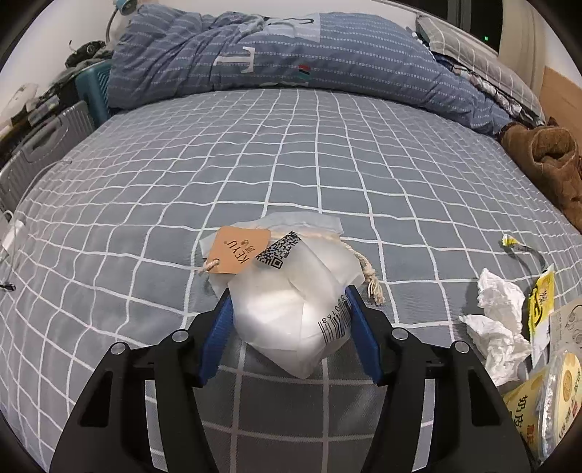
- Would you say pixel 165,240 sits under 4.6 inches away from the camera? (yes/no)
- no
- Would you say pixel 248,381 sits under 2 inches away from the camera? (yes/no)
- no
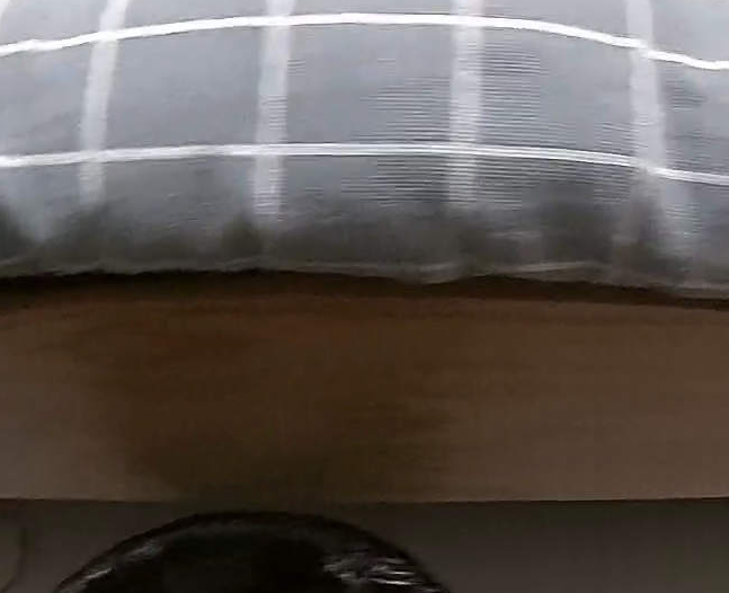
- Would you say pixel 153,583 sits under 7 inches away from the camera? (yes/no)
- no
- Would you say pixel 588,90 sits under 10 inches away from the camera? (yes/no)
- yes
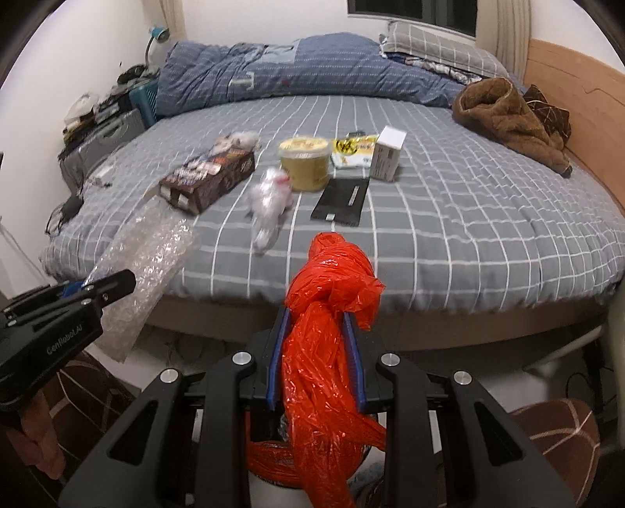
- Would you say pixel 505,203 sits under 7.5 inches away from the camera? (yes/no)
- no
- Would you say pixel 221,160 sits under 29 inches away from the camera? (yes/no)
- yes
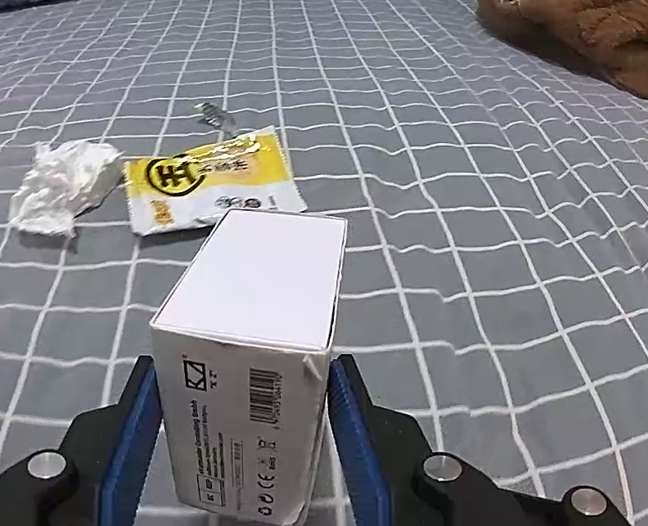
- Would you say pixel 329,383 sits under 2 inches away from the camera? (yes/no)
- no
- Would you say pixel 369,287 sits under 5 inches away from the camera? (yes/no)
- no
